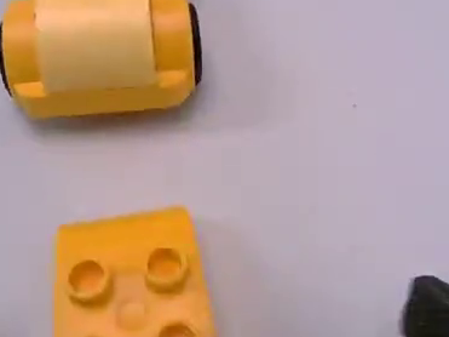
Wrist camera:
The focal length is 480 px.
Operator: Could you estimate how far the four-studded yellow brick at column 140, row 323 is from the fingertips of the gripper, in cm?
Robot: 1.0 centimetres.
